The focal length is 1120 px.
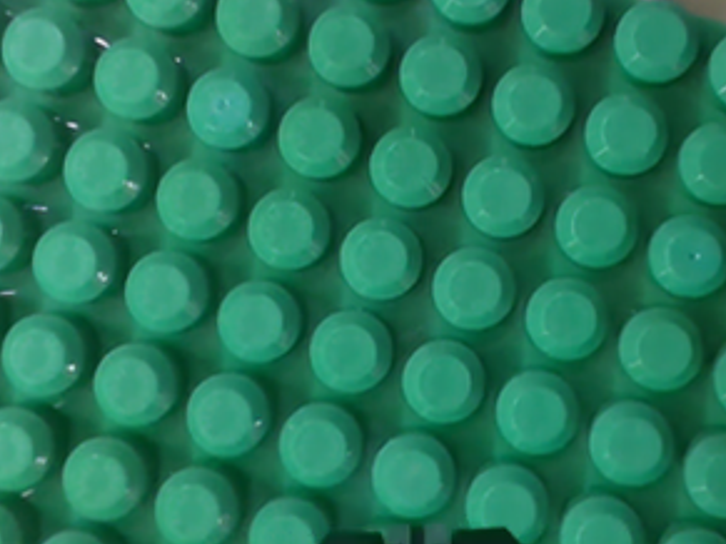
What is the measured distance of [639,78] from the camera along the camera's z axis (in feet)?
1.176

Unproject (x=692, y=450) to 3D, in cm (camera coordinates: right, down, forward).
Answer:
(10.5, 5.7, 35.6)

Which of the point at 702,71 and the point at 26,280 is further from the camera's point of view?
the point at 26,280

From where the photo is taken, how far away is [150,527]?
1.241ft

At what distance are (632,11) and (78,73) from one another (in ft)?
0.600

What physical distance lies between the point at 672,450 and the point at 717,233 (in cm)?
7.1

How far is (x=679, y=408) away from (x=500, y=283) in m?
0.072

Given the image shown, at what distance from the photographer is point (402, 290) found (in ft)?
1.204

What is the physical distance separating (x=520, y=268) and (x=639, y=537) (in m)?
0.094

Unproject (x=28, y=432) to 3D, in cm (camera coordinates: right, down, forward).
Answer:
(-10.7, 5.2, 37.5)

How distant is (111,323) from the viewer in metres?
0.382

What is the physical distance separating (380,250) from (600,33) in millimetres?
102

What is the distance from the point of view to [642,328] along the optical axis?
0.357m

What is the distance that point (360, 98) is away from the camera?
374 mm

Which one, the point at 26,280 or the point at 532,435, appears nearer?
the point at 532,435

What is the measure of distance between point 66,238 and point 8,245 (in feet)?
0.062

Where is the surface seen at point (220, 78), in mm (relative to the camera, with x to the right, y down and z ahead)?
(-46, -63, 371)

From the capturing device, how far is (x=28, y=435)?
37.5cm

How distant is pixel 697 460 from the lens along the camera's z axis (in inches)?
14.00

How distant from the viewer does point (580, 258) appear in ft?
1.180
